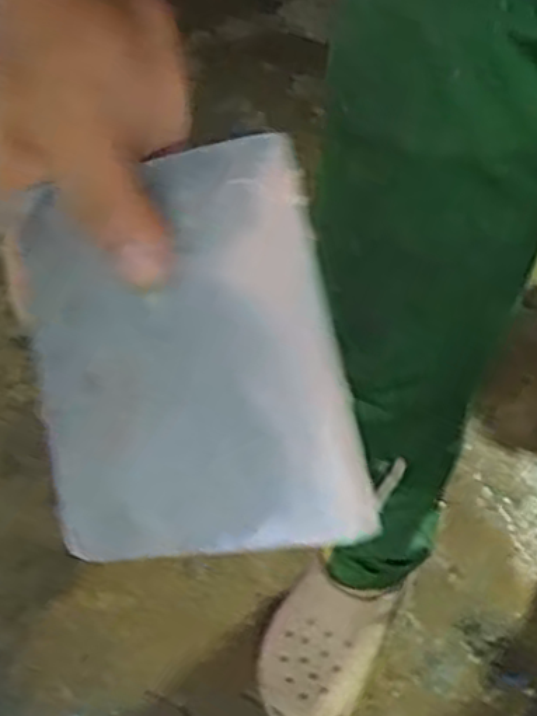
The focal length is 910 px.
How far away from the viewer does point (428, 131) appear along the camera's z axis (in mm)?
533

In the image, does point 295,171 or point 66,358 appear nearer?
point 66,358

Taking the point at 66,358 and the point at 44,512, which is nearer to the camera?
the point at 66,358

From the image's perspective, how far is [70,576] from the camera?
1.13 meters

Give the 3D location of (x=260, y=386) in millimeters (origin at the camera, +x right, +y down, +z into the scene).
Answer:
(-2, 9, 318)

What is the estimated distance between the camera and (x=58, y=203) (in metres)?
0.29

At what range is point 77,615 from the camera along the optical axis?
1123 mm

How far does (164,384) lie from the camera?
1.001 feet

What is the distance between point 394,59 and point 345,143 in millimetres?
63

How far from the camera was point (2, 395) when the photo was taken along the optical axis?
133.3 centimetres

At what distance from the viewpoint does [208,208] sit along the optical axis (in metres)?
0.32

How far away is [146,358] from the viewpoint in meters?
0.30

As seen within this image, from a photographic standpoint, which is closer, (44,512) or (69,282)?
(69,282)

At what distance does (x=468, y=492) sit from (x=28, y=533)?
1.802ft

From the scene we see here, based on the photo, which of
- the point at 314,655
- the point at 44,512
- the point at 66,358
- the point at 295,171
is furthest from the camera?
the point at 44,512

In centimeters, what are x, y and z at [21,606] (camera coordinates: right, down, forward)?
(-28.4, 28.3, 115.0)

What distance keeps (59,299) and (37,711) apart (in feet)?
2.99

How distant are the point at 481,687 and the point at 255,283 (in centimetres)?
85.6

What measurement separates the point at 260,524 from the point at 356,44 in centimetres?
34.2

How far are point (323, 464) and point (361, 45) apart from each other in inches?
12.48

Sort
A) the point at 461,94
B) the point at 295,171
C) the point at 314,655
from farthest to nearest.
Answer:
the point at 314,655, the point at 461,94, the point at 295,171

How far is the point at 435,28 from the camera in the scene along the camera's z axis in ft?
1.62

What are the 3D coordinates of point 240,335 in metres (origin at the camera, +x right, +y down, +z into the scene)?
(-0.009, -0.008, 0.320)
